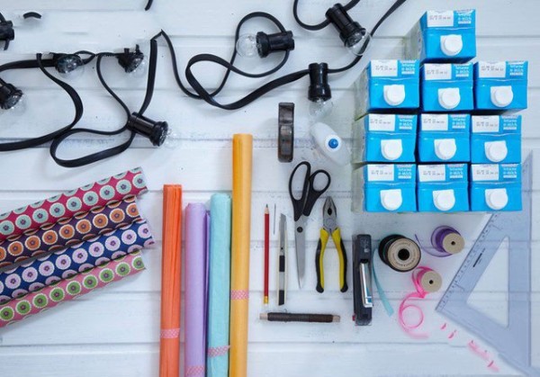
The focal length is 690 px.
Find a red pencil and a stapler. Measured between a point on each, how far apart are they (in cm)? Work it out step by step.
Red pencil: at (266, 251), depth ≈ 118.8 cm
Stapler: at (362, 279), depth ≈ 115.3 cm
Offset in the image plane ≈ 16.6 cm
Depth offset = 118.8 − 115.3 = 3.5 cm
Distance = √(offset in the image plane² + depth offset²) = √(16.6² + 3.5²) = 17.0 cm
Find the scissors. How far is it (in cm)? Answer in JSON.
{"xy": [304, 210], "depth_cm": 118.7}
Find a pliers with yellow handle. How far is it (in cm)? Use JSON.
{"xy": [322, 244], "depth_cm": 118.6}
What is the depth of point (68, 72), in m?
1.19
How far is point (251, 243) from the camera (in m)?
1.20
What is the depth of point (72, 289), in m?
1.16
